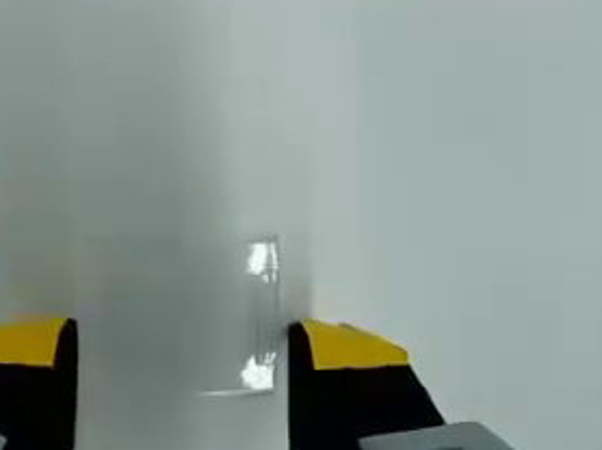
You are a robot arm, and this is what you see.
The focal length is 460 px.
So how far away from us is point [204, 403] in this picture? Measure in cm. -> 13.0 centimetres
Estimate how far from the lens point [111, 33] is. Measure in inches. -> 4.5 inches
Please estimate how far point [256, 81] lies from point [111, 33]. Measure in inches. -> 1.8 inches
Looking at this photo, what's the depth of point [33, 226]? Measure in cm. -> 11.3 centimetres
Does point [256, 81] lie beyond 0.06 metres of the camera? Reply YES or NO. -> YES
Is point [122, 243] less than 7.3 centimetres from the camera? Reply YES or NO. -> NO
